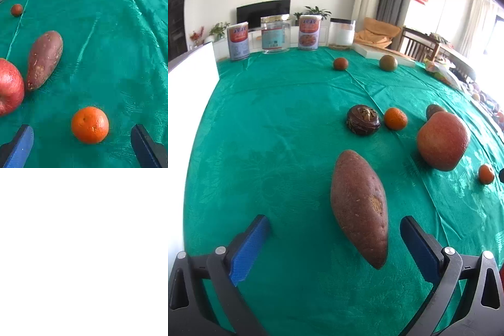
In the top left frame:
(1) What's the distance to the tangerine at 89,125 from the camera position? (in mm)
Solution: That's 137 millimetres.
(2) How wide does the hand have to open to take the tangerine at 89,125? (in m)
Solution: About 0.033 metres.
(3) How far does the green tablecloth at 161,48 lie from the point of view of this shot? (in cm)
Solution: Roughly 19.2 centimetres.
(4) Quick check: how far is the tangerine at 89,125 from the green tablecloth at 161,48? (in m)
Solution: About 0.134 metres apart.
